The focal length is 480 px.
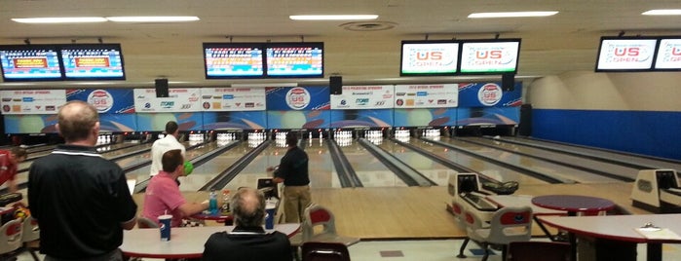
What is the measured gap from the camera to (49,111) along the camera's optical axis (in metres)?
15.1

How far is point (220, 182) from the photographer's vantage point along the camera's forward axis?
806cm

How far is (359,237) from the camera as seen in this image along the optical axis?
183 inches

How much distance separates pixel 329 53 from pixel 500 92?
30.5ft

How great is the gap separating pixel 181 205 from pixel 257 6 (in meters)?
1.89

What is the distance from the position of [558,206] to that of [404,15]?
7.27 ft

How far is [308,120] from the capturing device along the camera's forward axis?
51.4ft

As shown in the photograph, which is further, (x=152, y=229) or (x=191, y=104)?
(x=191, y=104)

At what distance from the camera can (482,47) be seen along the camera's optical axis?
5543mm

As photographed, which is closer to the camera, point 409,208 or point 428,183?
point 409,208

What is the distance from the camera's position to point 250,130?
15742 mm

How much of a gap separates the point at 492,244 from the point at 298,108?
12.0m

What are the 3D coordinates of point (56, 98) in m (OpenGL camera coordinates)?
(-8.94, 1.00, -15.01)

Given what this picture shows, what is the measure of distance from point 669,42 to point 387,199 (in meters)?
3.89

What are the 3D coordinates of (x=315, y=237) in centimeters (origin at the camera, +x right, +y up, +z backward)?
(-19, -80, -357)

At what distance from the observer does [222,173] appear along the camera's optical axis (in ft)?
29.6

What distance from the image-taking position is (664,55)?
572 cm

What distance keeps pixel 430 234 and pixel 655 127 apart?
7800mm

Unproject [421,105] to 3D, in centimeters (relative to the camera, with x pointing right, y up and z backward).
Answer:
(266, 82, -1568)

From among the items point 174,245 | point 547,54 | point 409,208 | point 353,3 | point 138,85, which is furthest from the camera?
point 138,85

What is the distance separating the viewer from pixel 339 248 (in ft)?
8.46

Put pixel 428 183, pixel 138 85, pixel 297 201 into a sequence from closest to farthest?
pixel 297 201 → pixel 428 183 → pixel 138 85

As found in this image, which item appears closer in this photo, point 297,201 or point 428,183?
point 297,201
